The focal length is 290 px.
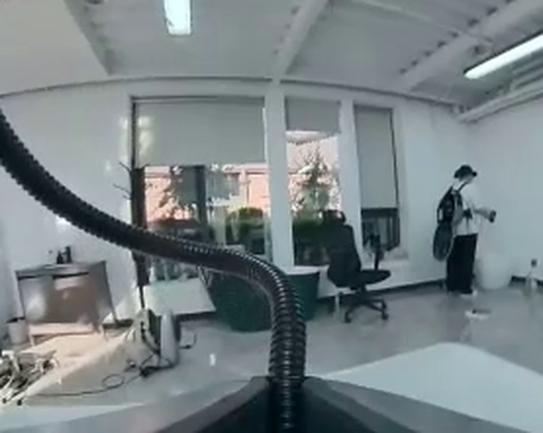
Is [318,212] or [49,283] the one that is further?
[318,212]

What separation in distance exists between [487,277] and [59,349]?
16.252 ft

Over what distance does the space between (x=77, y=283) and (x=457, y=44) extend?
449.4 cm

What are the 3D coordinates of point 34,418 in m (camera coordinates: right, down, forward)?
(-0.638, 0.518, 0.563)

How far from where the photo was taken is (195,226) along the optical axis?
3.419m

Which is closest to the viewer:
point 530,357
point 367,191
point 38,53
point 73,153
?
point 530,357

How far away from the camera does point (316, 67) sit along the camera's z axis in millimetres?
3412

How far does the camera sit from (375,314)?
9.716 ft

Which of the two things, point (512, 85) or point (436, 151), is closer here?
point (512, 85)

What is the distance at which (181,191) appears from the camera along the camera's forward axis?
11.073ft

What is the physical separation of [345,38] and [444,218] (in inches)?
90.76

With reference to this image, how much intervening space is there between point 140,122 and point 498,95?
15.531ft

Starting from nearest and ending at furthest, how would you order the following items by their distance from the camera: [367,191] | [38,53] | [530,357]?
[530,357], [38,53], [367,191]

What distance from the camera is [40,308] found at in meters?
2.364

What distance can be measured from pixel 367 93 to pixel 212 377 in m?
3.772

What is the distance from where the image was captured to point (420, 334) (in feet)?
7.599

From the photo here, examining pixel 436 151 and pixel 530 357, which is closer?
pixel 530 357

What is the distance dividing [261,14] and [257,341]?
116.97 inches

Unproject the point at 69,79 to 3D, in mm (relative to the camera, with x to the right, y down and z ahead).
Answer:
(-2193, -1512, 2762)

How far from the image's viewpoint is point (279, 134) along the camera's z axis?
351.8 cm

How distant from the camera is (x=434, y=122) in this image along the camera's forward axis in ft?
12.906

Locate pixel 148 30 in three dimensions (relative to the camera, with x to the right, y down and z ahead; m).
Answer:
(-1.167, -1.759, 2.464)

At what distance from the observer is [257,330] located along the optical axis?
107.98 inches
